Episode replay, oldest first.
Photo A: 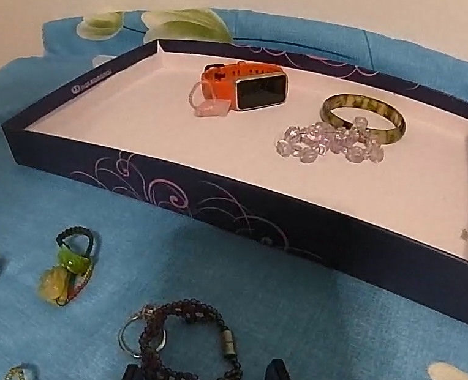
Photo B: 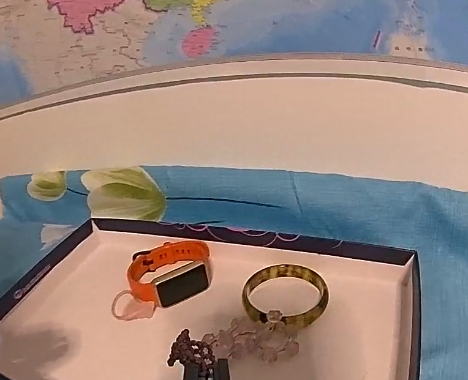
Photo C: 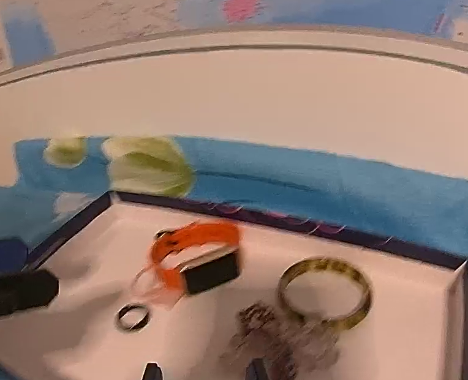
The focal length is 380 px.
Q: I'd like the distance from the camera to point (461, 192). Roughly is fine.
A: 27 centimeters.
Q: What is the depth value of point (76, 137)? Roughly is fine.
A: 46 centimeters.
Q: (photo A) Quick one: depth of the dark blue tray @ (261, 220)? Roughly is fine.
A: 16 centimeters.
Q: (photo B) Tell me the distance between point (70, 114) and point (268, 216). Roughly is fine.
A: 28 centimeters.
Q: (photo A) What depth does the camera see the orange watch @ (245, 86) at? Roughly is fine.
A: 26 centimeters.
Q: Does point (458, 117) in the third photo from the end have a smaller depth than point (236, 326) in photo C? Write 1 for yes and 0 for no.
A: 0
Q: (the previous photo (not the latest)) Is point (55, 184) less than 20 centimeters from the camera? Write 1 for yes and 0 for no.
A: 0
